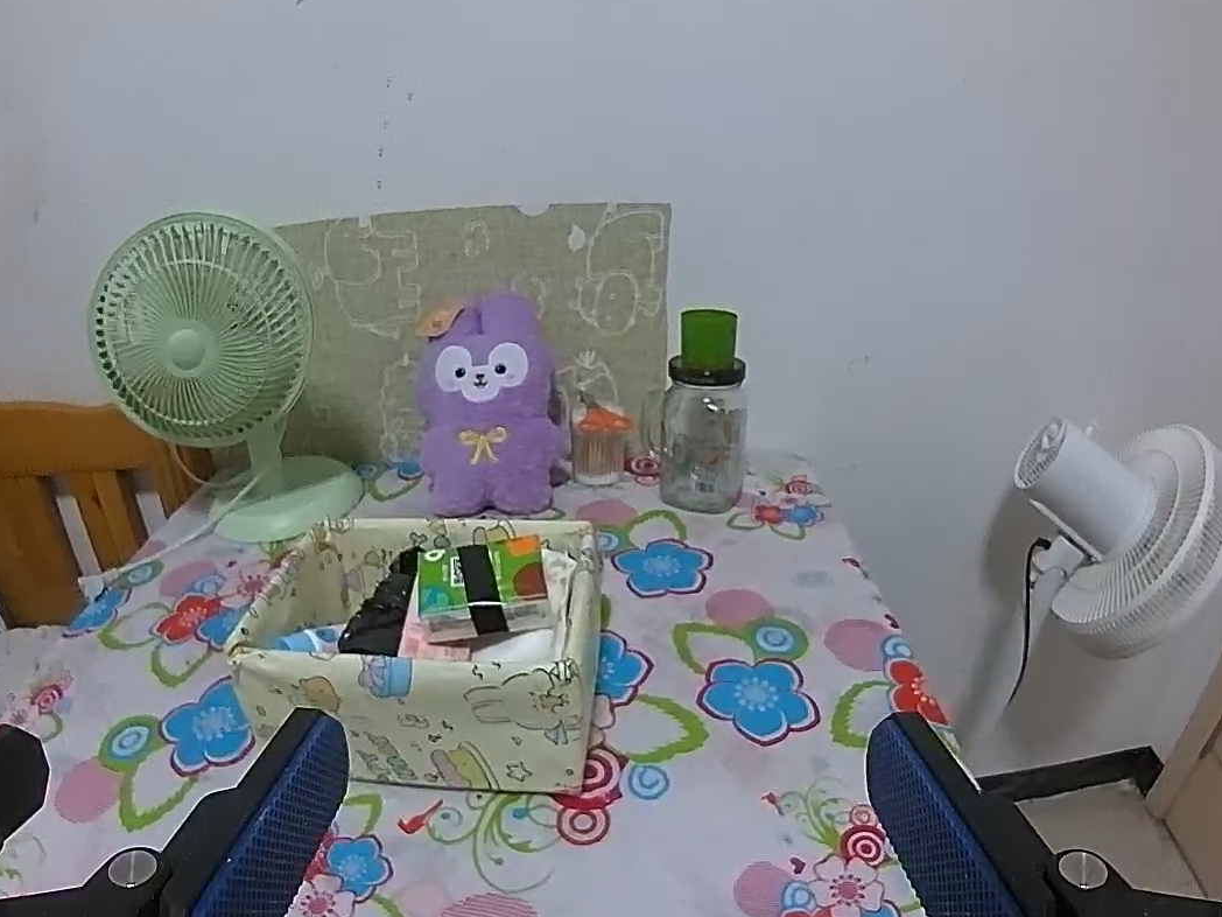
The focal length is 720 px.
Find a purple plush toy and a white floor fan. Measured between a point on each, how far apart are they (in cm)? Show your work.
Purple plush toy: pixel (484, 378), depth ~ 67.3 cm
White floor fan: pixel (1145, 520), depth ~ 62.0 cm
Difference in the image plane ~ 71.6 cm
Depth difference = 67.3 - 62.0 = 5.3 cm
Straight-line distance = sqrt(difference in the image plane**2 + depth difference**2) = sqrt(71.6**2 + 5.3**2) = 71.8 cm
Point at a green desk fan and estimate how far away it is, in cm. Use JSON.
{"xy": [199, 321], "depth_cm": 50.7}
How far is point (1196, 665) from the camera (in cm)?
100.3
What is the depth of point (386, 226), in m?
0.690
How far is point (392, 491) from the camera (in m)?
0.741
